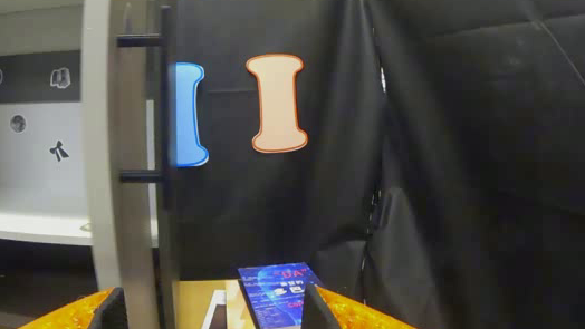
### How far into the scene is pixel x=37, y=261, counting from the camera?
Roughly 0.626 m

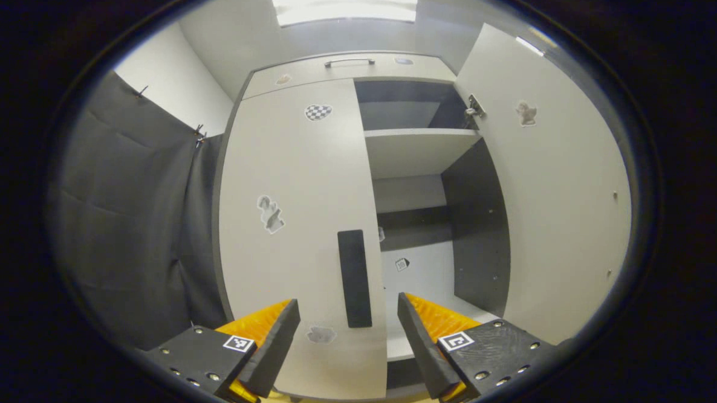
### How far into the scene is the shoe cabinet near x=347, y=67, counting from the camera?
Roughly 0.344 m

